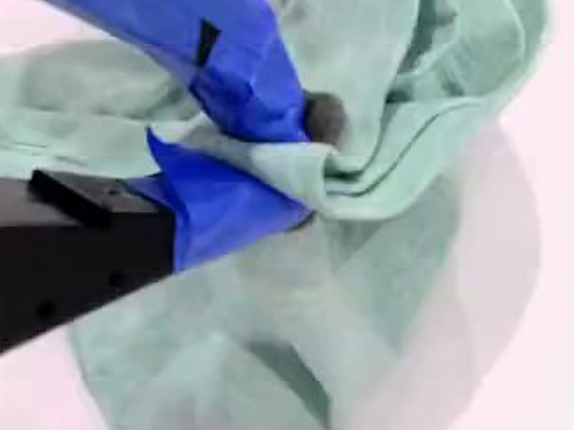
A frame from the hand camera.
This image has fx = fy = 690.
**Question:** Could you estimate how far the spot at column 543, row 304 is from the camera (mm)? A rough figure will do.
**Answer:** 157 mm

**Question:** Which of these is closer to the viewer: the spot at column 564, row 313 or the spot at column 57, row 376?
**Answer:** The spot at column 564, row 313

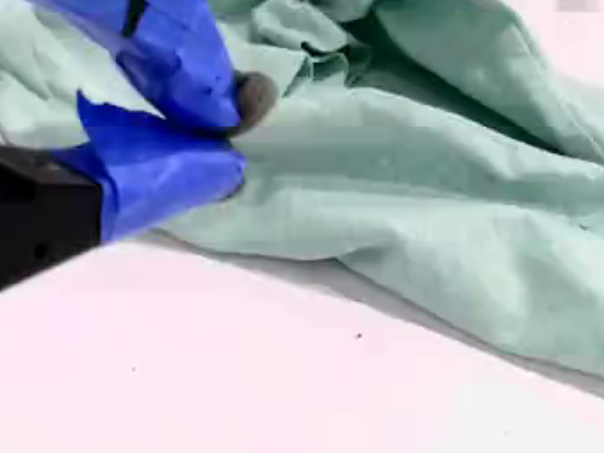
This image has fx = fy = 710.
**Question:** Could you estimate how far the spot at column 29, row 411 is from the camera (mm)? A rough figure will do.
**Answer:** 135 mm

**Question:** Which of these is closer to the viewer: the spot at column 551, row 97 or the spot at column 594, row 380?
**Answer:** The spot at column 594, row 380

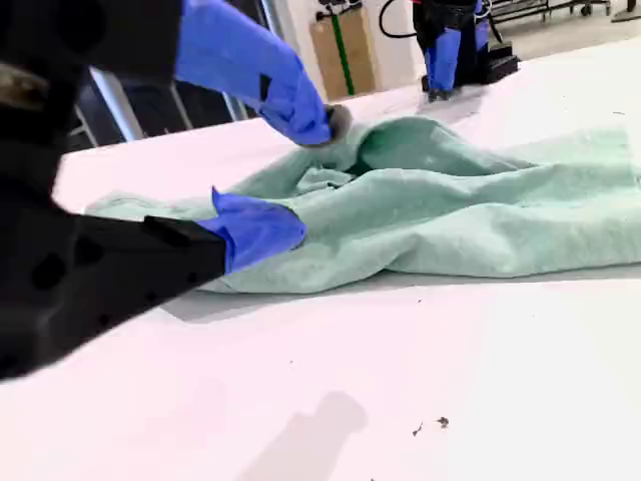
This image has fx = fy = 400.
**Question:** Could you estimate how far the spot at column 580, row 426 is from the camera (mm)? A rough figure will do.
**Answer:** 82 mm

